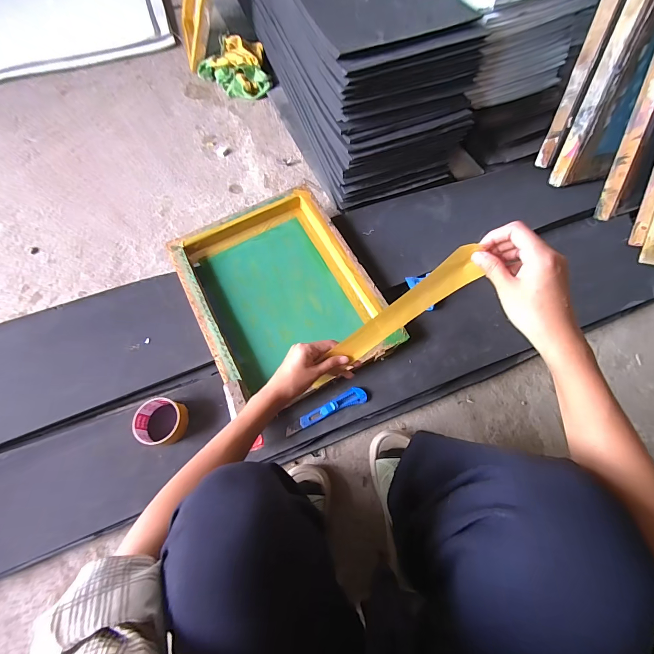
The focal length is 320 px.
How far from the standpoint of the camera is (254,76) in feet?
3.556

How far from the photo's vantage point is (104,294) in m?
0.716

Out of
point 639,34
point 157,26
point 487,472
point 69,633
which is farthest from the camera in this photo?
point 157,26

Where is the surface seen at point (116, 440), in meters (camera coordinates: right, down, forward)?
(-0.404, 0.218, 0.613)

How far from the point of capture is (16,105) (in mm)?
1153

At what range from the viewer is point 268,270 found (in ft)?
2.367

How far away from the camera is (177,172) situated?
97.4cm

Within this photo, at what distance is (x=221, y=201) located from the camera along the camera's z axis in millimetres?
920

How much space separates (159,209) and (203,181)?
15.4cm

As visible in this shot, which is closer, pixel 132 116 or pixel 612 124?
pixel 612 124

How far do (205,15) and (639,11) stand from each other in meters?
1.146

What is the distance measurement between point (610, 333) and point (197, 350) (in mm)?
892

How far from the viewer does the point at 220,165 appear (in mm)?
976

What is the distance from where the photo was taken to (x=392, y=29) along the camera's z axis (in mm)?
568

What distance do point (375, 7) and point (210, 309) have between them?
69.1cm

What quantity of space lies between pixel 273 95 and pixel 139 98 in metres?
0.485

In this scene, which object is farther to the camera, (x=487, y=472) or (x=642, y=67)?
(x=642, y=67)

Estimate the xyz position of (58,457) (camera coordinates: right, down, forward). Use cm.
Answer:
(-50.2, 24.5, 59.9)

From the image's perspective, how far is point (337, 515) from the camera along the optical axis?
584 millimetres

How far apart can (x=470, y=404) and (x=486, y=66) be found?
79.1 centimetres

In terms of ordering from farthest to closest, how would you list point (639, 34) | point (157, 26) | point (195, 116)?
point (157, 26) > point (195, 116) > point (639, 34)

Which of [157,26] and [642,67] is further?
[157,26]

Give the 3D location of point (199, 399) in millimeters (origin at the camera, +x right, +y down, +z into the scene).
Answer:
(-258, 146, 644)
